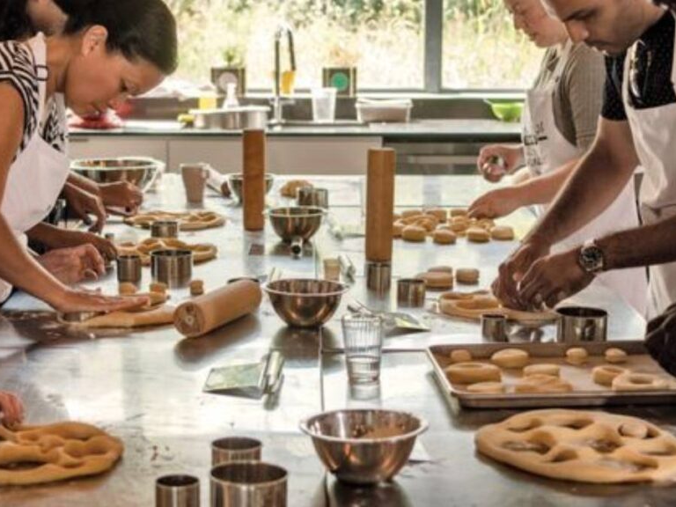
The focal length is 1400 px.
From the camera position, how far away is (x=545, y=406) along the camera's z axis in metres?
2.32

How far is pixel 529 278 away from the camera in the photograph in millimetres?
2933

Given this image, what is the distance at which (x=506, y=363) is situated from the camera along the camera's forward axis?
2603mm

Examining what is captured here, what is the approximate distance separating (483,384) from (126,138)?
4.28 metres

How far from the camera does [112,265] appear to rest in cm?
372

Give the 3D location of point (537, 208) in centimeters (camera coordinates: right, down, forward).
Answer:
(66, -15, 460)

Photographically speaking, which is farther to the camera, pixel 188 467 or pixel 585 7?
pixel 585 7

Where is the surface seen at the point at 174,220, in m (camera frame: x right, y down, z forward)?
(-0.50, -0.10, 4.29)

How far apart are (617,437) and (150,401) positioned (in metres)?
0.80

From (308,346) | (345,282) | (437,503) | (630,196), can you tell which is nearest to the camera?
(437,503)

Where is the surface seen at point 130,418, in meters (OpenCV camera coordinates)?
(-0.34, 0.27, 2.30)

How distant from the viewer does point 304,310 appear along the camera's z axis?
2.95 m

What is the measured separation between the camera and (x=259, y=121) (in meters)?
6.83

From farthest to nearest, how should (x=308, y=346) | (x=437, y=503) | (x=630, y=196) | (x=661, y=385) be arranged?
(x=630, y=196), (x=308, y=346), (x=661, y=385), (x=437, y=503)

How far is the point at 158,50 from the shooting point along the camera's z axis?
315 centimetres

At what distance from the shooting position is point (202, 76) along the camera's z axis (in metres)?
7.32

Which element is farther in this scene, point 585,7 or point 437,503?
point 585,7

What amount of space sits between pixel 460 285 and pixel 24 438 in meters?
1.58

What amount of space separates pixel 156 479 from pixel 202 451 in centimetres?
19

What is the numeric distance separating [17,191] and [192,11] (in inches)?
159

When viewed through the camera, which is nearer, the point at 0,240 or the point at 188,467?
the point at 188,467

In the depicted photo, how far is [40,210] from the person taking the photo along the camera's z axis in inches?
133

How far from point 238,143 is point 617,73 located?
3.23 metres
